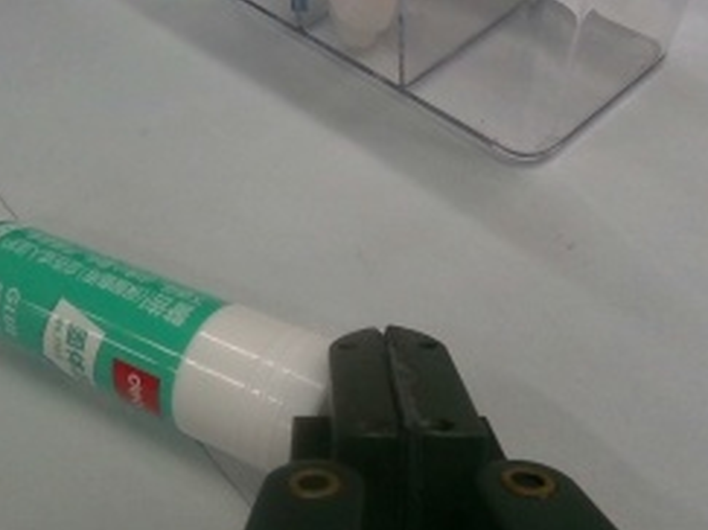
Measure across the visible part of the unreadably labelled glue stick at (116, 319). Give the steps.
True span ≈ 2.2 cm
Edge pixels: (93, 382), (135, 270)
Span in pixels = sqrt((135 - 93)^2 + (382 - 270)^2) = 120 px
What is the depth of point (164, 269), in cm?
14.9
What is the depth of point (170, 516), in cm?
11.9
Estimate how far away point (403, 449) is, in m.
0.072
